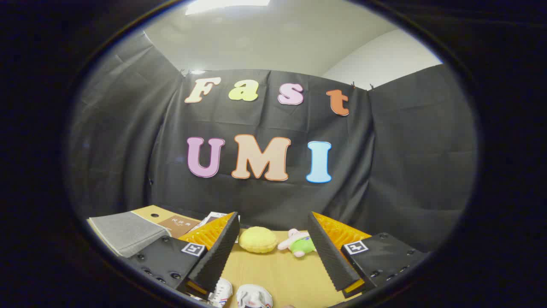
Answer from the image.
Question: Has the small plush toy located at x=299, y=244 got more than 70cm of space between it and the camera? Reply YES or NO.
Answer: NO

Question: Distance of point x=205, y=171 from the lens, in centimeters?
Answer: Roughly 88.9cm

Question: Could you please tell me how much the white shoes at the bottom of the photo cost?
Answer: I'm sorry, but the photo doesn't show what they cost.

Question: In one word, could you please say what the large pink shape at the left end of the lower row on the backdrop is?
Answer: Letter

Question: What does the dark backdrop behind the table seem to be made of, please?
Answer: It seems to be made of black fabric.

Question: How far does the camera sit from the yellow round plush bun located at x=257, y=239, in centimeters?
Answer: Roughly 47.4cm

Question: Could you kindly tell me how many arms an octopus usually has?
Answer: Eight arms.

